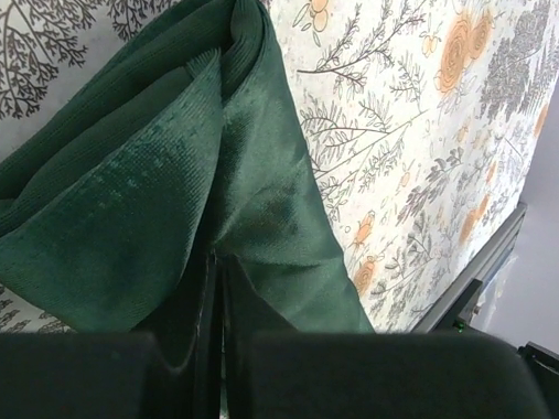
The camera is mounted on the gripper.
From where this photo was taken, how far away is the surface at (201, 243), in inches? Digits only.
5.3
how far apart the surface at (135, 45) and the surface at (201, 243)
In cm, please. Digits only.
5.7
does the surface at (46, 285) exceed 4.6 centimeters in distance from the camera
Yep
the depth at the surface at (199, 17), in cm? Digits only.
11.3
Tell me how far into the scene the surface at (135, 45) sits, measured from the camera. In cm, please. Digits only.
10.6
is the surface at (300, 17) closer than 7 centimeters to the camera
Nope
